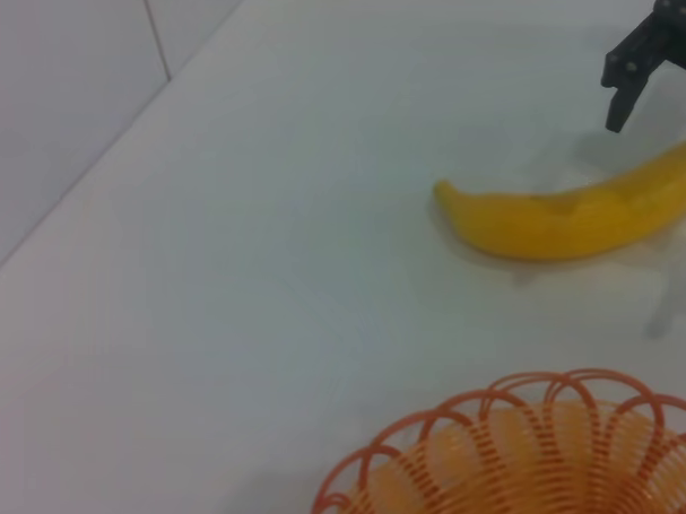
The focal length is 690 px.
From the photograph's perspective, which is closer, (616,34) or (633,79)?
(633,79)

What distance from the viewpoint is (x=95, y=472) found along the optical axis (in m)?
0.349

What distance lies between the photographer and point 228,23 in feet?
2.192

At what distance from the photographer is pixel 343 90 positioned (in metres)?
0.582

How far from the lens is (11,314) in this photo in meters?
0.435

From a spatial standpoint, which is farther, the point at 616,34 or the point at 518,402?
the point at 616,34

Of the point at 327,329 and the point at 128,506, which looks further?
the point at 327,329

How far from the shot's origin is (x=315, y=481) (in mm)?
331

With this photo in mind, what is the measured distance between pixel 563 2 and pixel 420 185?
0.961 feet

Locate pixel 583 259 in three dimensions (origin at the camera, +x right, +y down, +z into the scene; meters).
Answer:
(0.144, 0.001, 0.415)

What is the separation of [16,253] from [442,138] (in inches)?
12.28

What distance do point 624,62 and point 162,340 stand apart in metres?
0.312

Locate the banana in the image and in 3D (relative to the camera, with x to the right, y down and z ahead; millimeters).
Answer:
[565,215], at (129, -24, 402)

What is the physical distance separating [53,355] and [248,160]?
0.202m

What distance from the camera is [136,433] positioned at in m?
0.363

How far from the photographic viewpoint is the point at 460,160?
19.56 inches

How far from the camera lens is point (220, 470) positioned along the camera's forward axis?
13.44 inches

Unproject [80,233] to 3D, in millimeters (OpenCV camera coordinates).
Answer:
(-183, -17, 484)
